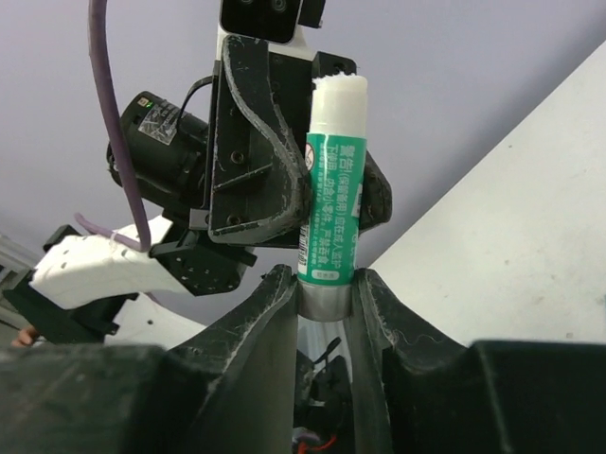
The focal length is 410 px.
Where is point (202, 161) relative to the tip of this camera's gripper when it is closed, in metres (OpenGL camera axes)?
(-0.077, 0.063, -0.139)

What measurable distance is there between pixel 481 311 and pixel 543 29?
0.48 m

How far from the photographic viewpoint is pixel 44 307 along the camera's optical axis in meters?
0.44

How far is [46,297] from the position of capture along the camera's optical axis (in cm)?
44.3

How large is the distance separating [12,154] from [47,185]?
6.6cm

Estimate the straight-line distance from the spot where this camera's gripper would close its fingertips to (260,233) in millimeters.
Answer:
32

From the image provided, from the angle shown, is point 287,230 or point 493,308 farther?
point 493,308

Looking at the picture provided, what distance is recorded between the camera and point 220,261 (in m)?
0.33

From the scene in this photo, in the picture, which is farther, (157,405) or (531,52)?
(531,52)

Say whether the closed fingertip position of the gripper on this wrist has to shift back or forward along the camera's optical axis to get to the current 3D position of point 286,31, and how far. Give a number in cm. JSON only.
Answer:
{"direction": "forward", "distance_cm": 8.4}

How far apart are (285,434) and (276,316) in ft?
0.13

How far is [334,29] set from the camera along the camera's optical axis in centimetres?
62.4

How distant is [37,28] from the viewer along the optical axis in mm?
605

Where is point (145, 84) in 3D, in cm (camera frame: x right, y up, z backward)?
(-24.1, 21.9, -64.6)

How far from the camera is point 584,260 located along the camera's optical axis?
1.420ft

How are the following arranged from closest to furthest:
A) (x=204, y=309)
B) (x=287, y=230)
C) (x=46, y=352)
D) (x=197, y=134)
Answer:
1. (x=46, y=352)
2. (x=287, y=230)
3. (x=197, y=134)
4. (x=204, y=309)

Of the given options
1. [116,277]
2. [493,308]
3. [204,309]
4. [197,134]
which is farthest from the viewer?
[204,309]

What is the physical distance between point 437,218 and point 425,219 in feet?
0.10

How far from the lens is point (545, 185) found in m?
0.54

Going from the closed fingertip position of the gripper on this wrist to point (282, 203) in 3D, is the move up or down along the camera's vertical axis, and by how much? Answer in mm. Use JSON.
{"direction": "up", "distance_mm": 27}

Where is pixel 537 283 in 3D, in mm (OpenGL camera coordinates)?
(278, -67, -465)

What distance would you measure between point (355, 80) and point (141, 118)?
201 mm

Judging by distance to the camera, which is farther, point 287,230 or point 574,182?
point 574,182

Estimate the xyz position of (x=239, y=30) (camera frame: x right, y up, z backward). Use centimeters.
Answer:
(-3.5, 10.9, -23.0)

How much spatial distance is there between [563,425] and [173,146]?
28.2 centimetres

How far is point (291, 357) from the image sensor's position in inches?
4.78

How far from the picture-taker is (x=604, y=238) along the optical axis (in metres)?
0.43
